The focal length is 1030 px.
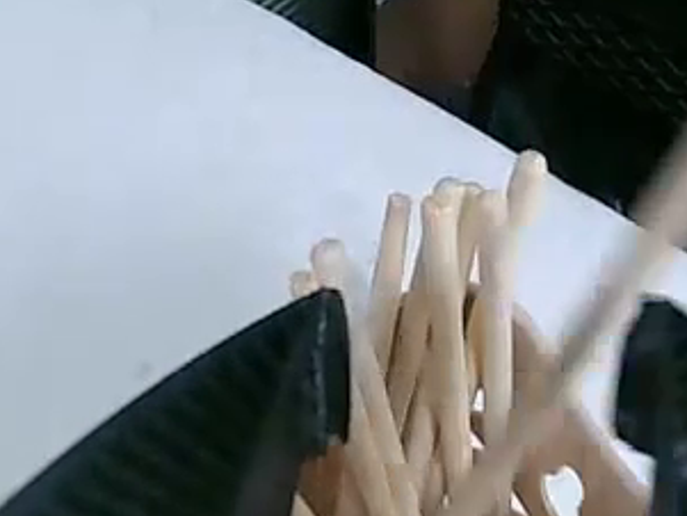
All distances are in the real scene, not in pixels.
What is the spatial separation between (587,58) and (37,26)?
1.282 ft

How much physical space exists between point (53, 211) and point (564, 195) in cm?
20.6

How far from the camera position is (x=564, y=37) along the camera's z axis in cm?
70.6

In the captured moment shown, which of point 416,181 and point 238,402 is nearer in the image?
point 238,402

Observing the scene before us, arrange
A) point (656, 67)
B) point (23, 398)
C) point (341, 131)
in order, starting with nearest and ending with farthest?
point (23, 398)
point (341, 131)
point (656, 67)

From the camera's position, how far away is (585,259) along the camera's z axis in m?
0.411

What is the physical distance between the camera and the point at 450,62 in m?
1.374

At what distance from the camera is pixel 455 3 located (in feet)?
4.235

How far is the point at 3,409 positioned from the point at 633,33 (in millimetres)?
478

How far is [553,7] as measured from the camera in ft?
2.296

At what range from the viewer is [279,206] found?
41.3cm

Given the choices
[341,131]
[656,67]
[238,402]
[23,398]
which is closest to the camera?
[238,402]

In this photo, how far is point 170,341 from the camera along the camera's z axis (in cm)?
37.1

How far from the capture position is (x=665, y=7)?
2.085 ft

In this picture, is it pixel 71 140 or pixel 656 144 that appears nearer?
pixel 71 140

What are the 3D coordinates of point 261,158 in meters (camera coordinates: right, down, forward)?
(-0.034, -0.041, 0.427)

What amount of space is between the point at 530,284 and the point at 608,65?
1.114 ft

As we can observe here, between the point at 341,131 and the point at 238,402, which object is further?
the point at 341,131

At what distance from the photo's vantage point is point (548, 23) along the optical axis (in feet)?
2.325

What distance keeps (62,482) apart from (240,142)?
0.340 metres

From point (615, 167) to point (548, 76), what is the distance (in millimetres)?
83

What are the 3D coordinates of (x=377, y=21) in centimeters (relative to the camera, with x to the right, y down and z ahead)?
(4.2, -29.2, 125.0)

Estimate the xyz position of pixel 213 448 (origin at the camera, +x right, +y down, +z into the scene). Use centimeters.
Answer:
(-1.3, 1.9, 10.5)
